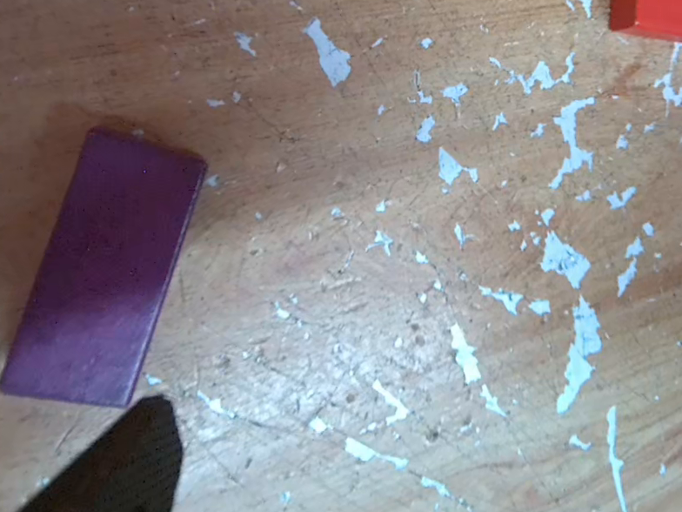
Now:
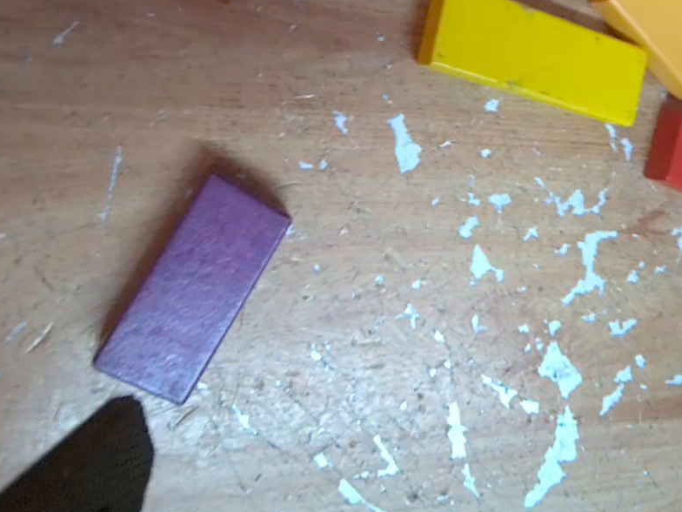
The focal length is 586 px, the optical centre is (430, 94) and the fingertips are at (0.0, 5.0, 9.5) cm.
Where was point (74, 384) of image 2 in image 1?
out of view
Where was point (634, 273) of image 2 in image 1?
[622, 138]
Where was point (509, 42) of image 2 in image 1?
out of view
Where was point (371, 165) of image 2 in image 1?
[294, 86]
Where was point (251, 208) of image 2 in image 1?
[157, 166]
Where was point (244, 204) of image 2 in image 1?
[146, 163]
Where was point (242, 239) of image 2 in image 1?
[152, 205]
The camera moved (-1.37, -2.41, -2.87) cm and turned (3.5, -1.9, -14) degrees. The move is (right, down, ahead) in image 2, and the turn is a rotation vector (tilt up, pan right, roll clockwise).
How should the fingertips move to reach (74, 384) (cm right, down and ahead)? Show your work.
Same point in image 1: out of view, so can't triangulate
Depth by eye ≈ 17.2 cm
Right of the camera ≈ -10.5 cm
Down from the camera ≈ 8.0 cm
Offset = (right, down, depth) − fingertips = (-10.5, 8.0, 17.2) − (0.0, 5.0, 9.5) = (-10.5, 3.0, 7.7) cm
Would the fingertips close on that exact spot? no
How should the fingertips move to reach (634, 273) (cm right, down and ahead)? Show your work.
Same point in image 1: (622, 138)
Lens distortion: small, but non-square pixels can throw off triangulation
Depth by eye ≈ 25.0 cm
Right of the camera ≈ 8.7 cm
Down from the camera ≈ 7.2 cm
Offset = (right, down, depth) − fingertips = (8.7, 7.2, 25.0) − (0.0, 5.0, 9.5) = (8.7, 2.2, 15.5) cm
Would the fingertips close on that exact spot? no
